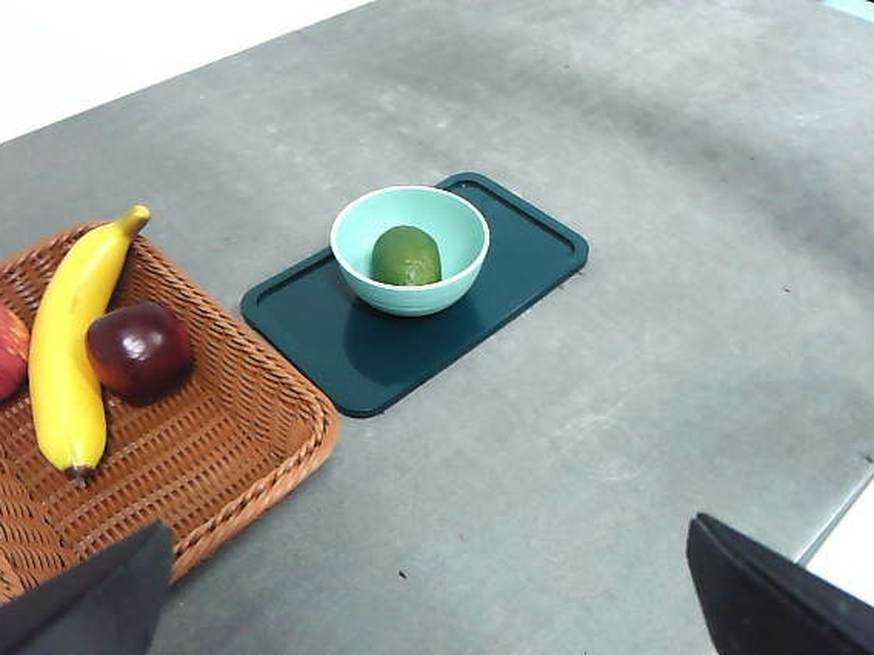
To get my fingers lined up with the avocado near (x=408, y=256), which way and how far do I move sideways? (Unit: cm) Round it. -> 2 cm left
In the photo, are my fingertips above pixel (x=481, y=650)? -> yes
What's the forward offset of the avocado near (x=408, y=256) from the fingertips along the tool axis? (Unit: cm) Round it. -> 41 cm
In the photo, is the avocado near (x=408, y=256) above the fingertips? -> yes
